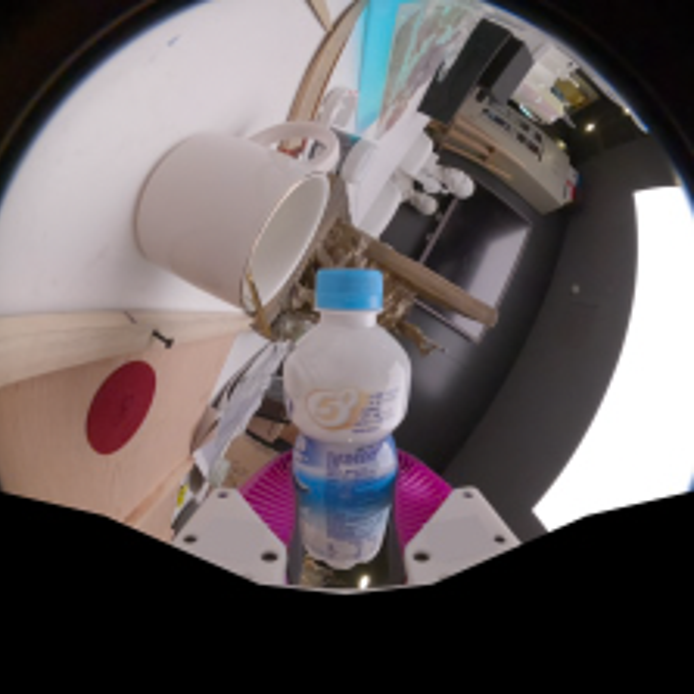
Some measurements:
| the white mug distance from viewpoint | 0.3 ft |
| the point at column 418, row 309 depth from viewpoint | 8.1 ft |
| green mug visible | 0 |
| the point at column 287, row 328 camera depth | 1.4 ft |
